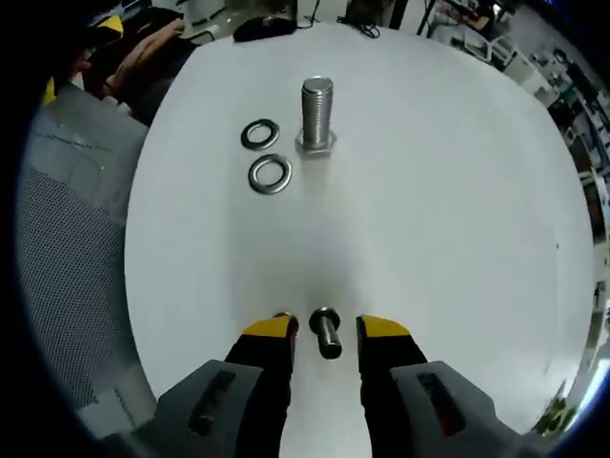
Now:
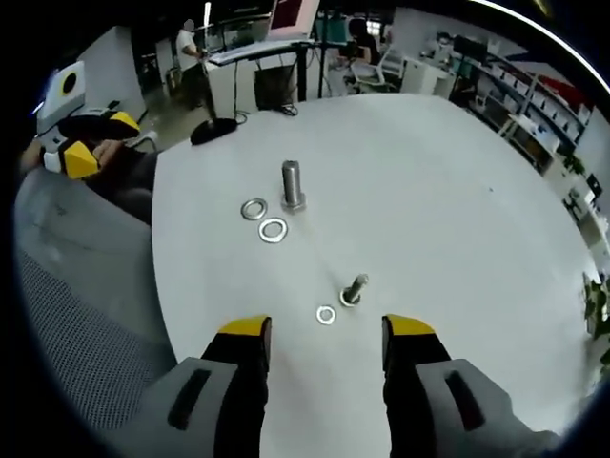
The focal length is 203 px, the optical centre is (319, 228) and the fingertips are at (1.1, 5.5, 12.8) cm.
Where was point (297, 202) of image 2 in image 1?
[320, 145]
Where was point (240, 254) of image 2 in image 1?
[217, 194]
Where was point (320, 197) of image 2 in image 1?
[352, 147]
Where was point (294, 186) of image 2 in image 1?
[318, 119]
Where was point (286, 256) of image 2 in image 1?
[275, 214]
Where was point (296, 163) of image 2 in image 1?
[330, 86]
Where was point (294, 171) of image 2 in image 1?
[324, 97]
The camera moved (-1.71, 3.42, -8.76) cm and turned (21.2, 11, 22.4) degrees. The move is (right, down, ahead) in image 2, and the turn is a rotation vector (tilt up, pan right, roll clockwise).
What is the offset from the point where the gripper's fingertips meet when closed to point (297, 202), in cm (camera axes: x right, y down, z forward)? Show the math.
In image 1: (320, 145)
Lens distortion: too large to triangulate
Depth ≈ 24.8 cm
Right of the camera = (x - centre x) * depth / focal length = (297 - 319) * 24.8 / 203 = -2.7 cm
Down from the camera = (y - centre y) * depth / focal length = (202 - 228) * 24.8 / 203 = -3.2 cm
Offset = (right, down, depth) - fingertips = (-2.7, -3.2, 24.8) - (1.1, 5.5, 12.8) = (-3.8, -8.7, 12.0) cm
Between the fingers? no
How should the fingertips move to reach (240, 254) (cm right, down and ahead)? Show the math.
In image 1: (217, 194)
Lens distortion: small
Corrected for the turn = (217, 194) rotated by (-21.2, -11, -22.4) degrees = (166, 327)
Shift in x = 166 - 240 = -74 px
Pixels from centre = 166 - 319 = -153 px
Depth = (focal length * move right - pixels from centre * move ahead) / shift = (203 * (-1.71) - (-153) * (-8.76)) / (-74) = (-347.13 - 1340.28) / (-74) = -1687.41 / (-74) = 22.8 cm
Right of the camera ≈ -9.4 cm
Down from the camera ≈ 3.1 cm
Offset = (right, down, depth) - fingertips = (-9.4, 3.1, 22.8) - (1.1, 5.5, 12.8) = (-10.5, -2.4, 10.0) cm
Between the fingers? no
